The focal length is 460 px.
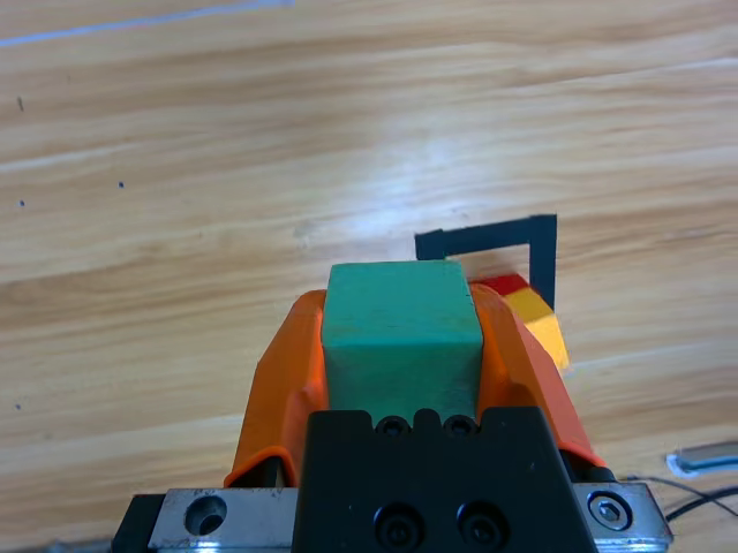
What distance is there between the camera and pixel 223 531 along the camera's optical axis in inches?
2.83

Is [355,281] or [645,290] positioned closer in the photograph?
[355,281]

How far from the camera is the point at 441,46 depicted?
0.276 m

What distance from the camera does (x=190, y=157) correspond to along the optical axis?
29.2cm

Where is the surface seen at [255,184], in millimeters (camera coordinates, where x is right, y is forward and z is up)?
(-75, 301, 63)

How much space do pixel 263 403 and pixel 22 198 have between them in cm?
29.7

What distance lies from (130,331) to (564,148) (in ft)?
1.100

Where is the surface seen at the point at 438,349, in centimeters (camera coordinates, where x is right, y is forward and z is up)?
(1.7, 11.2, -1.7)

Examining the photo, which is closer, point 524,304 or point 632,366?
point 524,304

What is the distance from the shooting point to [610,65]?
0.937 feet

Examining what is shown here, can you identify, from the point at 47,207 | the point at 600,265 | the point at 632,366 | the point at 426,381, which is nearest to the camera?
the point at 426,381

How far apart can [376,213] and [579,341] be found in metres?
0.196

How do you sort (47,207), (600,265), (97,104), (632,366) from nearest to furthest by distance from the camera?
(97,104) → (47,207) → (600,265) → (632,366)

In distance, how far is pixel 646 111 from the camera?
0.298m

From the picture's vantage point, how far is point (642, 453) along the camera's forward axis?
41.4 cm

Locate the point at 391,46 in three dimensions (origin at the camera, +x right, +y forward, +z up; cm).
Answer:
(1.4, 27.5, 14.2)

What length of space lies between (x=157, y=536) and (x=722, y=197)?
0.397 meters

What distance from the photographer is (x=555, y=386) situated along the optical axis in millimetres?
97

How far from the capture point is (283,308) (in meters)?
0.336

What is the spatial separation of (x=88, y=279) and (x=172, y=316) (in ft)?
0.204

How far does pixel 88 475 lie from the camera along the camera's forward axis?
1.257 feet

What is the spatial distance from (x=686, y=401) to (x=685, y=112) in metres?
0.248

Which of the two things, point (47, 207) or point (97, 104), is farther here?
point (47, 207)
